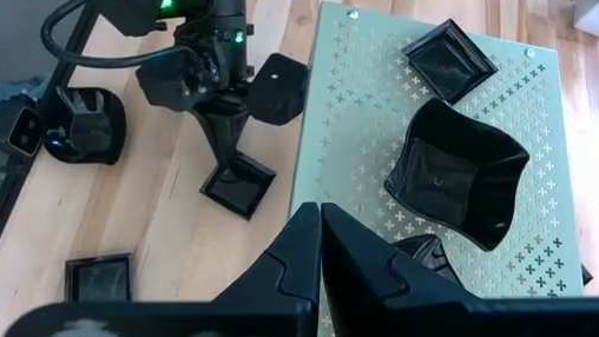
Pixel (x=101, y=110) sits 41.3 cm from the camera.
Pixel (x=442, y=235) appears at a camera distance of 29.1 cm.
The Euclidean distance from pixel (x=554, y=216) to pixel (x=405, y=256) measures 29.8 cm.
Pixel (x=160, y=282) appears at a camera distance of 38.9 cm.
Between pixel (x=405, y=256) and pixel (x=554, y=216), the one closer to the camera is pixel (x=405, y=256).
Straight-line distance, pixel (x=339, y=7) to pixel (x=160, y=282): 31.6 cm.
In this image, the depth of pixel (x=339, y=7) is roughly 34.0 cm.
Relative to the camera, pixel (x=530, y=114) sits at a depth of 33.7 cm.
